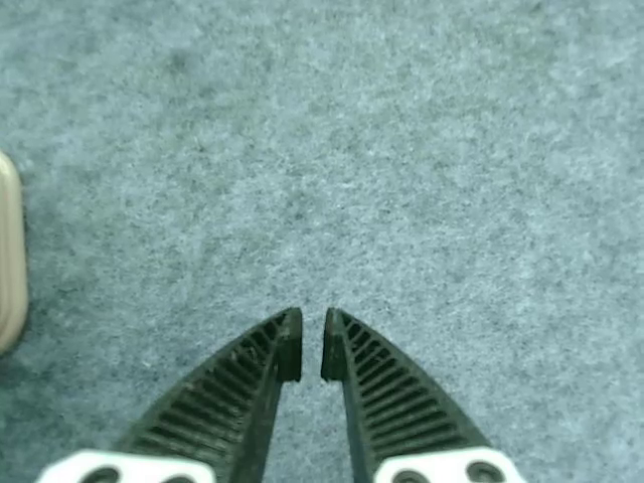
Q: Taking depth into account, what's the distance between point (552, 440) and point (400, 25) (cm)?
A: Going straight from point (552, 440) to point (400, 25) covers 21.5 cm.
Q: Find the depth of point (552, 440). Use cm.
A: Point (552, 440) lies at roughly 21.1 cm from the camera.
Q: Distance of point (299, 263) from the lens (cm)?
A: The camera sees point (299, 263) at a depth of 22.0 cm.
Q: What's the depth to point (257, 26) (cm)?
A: The range from the camera to point (257, 26) is 23.5 cm.
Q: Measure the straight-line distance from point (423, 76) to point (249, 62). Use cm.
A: In the real scene, point (423, 76) and point (249, 62) are separated by 8.9 cm, point to point.
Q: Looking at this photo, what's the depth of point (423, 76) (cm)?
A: The camera is separated from point (423, 76) by 23.5 cm.
